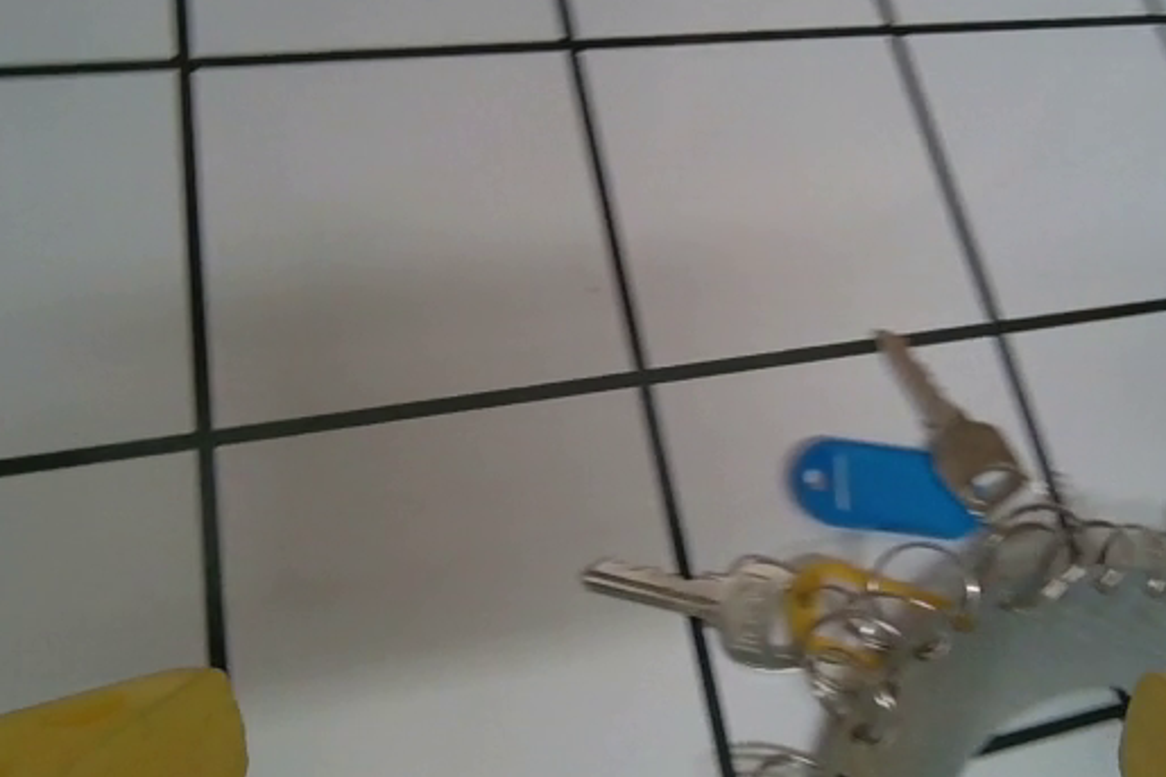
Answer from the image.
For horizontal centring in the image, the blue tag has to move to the left.
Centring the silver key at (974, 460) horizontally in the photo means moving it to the left.
